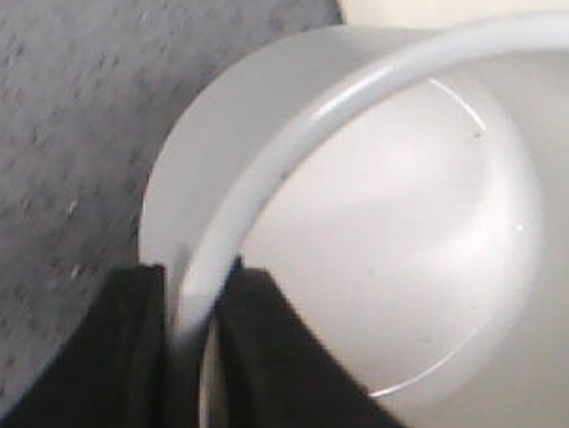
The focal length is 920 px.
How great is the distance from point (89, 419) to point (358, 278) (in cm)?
12.4

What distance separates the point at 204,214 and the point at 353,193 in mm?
88

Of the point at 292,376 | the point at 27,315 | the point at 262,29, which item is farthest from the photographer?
the point at 262,29

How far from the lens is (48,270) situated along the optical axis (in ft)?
1.033

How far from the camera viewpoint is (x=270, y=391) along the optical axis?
0.294 ft

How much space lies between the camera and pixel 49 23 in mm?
329

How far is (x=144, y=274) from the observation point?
4.57 inches

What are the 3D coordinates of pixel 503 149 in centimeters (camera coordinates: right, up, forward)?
(4.5, 1.3, 19.5)

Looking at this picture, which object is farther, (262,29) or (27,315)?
(262,29)

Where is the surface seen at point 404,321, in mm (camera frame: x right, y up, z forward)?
(25, -22, 203)

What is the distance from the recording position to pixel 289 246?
20.1 centimetres

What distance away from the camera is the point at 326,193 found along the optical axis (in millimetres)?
200

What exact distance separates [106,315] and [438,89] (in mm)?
111

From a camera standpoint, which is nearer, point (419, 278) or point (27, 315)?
point (419, 278)

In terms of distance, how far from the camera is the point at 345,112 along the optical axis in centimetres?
10.7

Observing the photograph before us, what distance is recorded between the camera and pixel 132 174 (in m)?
0.322

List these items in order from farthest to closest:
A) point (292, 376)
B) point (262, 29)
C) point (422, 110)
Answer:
point (262, 29)
point (422, 110)
point (292, 376)

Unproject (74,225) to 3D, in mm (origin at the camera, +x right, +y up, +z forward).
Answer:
(-73, -4, 318)

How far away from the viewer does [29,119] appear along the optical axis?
0.322m

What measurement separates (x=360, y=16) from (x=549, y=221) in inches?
6.56

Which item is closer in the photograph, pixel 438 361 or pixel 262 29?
pixel 438 361

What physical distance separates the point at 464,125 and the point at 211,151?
7.9 centimetres
